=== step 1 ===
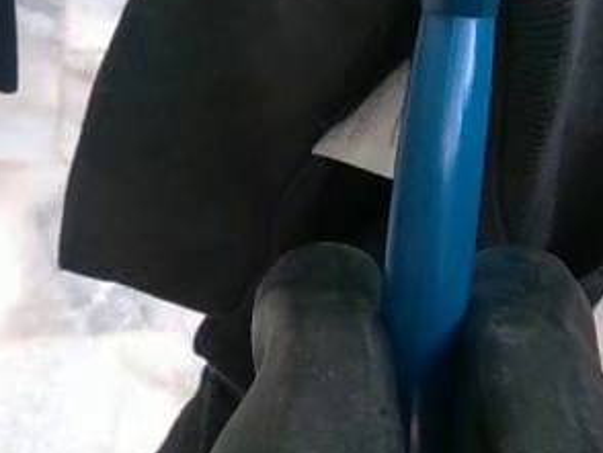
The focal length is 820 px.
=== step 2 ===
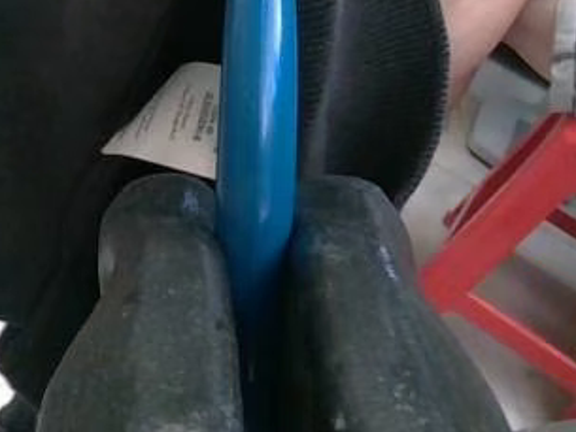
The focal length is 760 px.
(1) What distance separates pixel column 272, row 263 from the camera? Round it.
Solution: ~0.08 m
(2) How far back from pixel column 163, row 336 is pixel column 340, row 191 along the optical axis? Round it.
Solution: ~0.03 m
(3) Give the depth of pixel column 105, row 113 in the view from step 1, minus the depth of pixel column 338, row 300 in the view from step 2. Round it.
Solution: 0.10 m
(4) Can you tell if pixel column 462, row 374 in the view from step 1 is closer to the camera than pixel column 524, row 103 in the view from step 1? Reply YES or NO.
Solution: YES
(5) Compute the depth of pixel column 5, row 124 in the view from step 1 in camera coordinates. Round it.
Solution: ~1.06 m
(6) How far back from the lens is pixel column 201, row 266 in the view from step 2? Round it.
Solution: ~0.07 m
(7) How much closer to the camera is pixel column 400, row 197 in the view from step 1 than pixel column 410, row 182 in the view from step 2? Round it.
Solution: 0.08 m
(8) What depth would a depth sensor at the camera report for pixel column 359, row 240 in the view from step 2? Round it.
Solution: ~0.08 m
